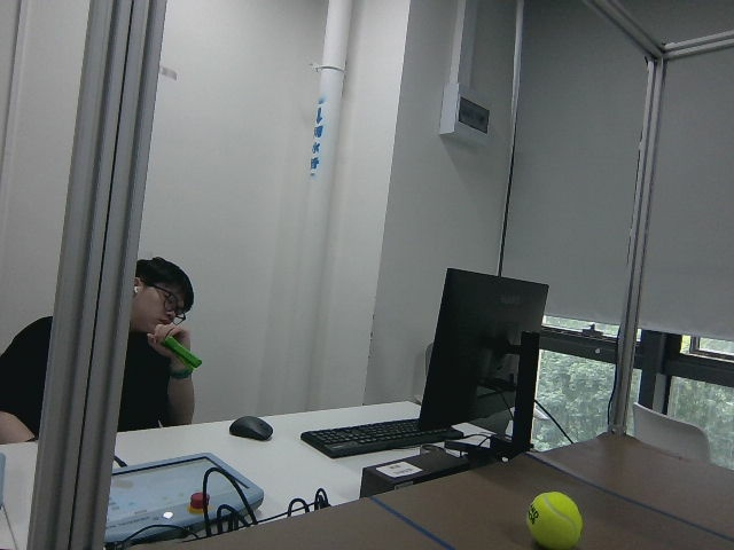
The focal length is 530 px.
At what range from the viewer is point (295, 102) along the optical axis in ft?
9.223

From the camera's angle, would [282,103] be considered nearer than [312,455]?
No

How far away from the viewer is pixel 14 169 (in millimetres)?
2054

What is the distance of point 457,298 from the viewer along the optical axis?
3.391 ft

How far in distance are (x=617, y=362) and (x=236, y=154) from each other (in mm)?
2007

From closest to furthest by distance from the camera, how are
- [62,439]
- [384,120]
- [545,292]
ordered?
1. [62,439]
2. [545,292]
3. [384,120]

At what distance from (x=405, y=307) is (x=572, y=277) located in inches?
36.06

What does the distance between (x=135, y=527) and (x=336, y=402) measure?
1.838 m

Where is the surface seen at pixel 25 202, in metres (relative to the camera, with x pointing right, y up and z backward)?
(-1.343, 0.296, -2.088)

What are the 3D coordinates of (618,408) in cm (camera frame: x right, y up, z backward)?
(59.9, -31.3, -126.6)

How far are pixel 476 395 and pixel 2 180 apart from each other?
196.0cm

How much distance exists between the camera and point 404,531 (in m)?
0.678

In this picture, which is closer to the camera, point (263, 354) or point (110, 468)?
point (110, 468)

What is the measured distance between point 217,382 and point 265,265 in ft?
2.096

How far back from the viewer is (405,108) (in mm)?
2494

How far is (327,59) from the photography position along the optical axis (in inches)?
103.04

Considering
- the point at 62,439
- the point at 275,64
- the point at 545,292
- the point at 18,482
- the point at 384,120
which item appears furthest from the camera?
the point at 275,64

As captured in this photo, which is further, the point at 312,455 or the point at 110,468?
the point at 312,455

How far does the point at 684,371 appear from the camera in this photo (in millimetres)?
2454

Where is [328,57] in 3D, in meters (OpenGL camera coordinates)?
(-0.189, 1.080, -2.617)

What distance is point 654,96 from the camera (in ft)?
4.192

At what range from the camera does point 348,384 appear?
251.9 centimetres

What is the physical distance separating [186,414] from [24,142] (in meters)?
1.342
